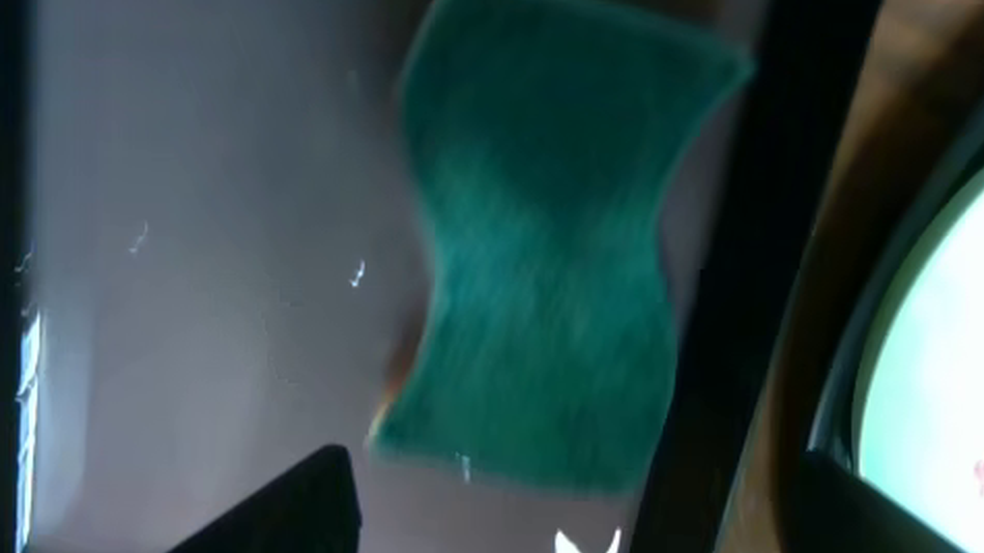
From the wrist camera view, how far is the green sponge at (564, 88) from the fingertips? Roughly 8.3 centimeters
